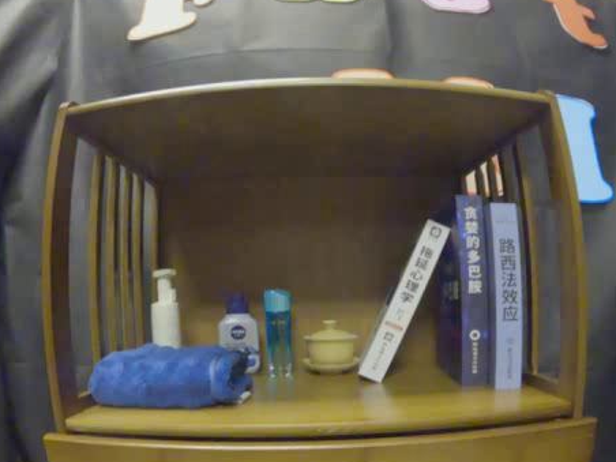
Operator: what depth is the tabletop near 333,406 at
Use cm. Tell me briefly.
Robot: I'd estimate 42.8 centimeters.
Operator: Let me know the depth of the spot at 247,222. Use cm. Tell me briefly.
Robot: Its depth is about 75.9 centimeters.
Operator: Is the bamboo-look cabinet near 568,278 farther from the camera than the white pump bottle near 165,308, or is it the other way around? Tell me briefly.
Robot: The white pump bottle is the farther one.
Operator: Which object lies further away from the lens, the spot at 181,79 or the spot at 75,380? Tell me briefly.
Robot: It would be the spot at 181,79.
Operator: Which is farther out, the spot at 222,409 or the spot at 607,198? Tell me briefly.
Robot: The spot at 607,198, by depth.
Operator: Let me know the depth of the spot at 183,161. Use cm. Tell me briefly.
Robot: It's about 65.0 centimeters away.
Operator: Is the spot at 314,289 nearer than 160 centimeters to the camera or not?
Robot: Yes
